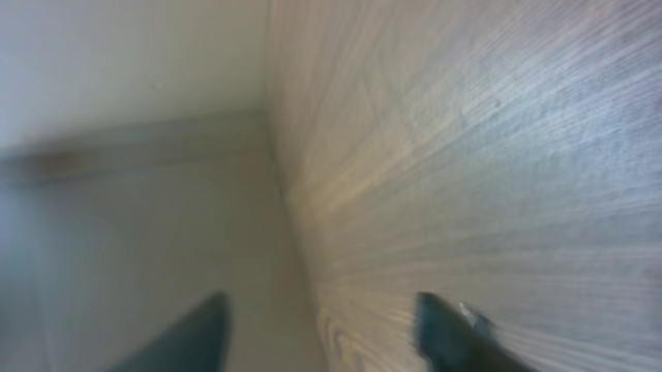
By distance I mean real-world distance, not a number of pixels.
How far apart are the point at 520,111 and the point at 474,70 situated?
40mm

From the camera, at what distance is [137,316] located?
79.8cm

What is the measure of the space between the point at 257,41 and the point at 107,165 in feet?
1.68

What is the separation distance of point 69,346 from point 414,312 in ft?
2.78

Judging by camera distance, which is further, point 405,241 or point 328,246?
point 328,246

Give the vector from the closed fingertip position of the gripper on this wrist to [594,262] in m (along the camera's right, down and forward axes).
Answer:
(0.123, 0.001, 0.058)

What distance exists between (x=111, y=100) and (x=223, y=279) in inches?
19.26

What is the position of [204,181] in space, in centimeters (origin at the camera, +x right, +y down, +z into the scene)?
(-32.5, -1.0, 88.2)

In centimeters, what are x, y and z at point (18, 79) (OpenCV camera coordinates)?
(-56.3, -19.3, 60.5)

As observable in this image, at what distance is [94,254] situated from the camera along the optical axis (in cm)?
81.0

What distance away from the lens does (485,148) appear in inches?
7.84

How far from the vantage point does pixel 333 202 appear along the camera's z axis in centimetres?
50.4

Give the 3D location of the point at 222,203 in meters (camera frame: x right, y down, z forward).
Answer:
(-0.275, 0.047, 0.879)

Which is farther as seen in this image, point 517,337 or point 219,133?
point 219,133

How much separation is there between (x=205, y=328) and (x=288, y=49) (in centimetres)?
55.4

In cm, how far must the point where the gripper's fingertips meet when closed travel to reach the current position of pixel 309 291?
77.9

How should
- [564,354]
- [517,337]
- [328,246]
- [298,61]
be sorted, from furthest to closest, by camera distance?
[328,246] → [298,61] → [517,337] → [564,354]

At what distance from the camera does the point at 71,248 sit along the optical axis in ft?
2.64

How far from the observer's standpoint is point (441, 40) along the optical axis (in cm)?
21.5

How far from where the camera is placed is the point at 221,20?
0.60 meters

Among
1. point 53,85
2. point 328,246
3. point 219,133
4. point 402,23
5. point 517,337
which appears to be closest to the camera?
point 517,337

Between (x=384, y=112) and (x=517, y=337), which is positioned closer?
(x=517, y=337)

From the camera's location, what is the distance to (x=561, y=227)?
0.538 feet

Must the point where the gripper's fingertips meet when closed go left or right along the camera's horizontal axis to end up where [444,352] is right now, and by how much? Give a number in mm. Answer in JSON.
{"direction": "right", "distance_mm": 27}

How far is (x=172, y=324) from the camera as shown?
31.70 inches

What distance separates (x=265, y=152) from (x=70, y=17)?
1.642ft

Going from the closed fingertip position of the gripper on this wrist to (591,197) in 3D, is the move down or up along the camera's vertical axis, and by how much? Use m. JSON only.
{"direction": "up", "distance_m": 0.029}
